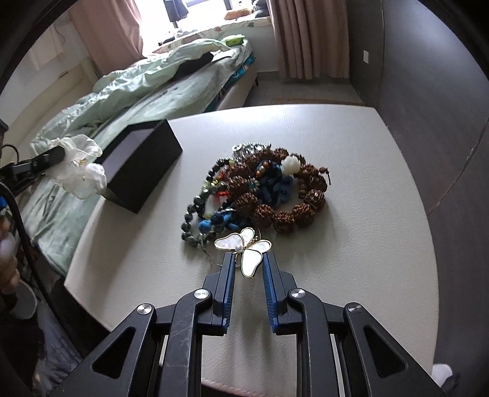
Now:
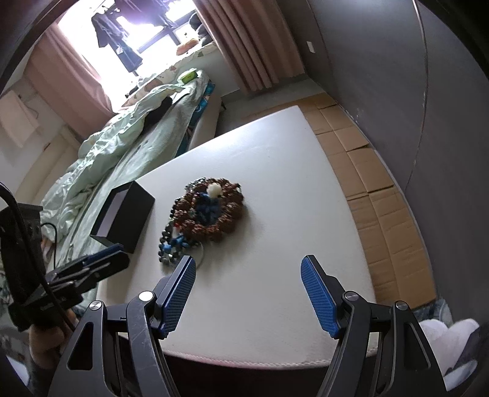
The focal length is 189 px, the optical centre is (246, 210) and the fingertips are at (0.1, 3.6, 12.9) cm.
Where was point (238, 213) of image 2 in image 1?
[319, 206]
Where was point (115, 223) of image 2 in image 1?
[125, 168]
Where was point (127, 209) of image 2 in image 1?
[145, 155]
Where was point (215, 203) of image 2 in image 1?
[287, 182]
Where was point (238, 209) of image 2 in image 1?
[321, 201]
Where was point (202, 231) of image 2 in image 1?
[271, 216]
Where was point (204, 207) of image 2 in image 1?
[272, 182]
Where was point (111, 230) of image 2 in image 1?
[117, 176]
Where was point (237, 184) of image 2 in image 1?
[325, 169]
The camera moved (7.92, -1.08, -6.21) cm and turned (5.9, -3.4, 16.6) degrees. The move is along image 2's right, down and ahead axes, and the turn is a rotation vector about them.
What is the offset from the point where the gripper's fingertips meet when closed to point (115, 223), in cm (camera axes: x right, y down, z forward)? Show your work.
Same point in image 1: (125, 168)
Lens distortion: too large to triangulate
Estimated depth ~ 24.7 cm
Right of the camera ~ -20.9 cm
Down from the camera ~ 2.0 cm
From the fingertips = (right, down, depth) - fingertips = (-20.9, 2.0, 24.7) - (0.1, 3.6, 12.9) = (-21.0, -1.6, 11.8) cm
Is that point where the fingertips would close? no
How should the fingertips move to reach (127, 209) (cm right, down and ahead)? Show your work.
Same point in image 1: (145, 155)
Lens distortion: too large to triangulate
Estimated depth ~ 27.2 cm
Right of the camera ~ -20.0 cm
Down from the camera ~ -0.1 cm
From the fingertips = (right, down, depth) - fingertips = (-20.0, -0.1, 27.2) - (0.1, 3.6, 12.9) = (-20.1, -3.7, 14.3) cm
Is that point where the fingertips would close? no
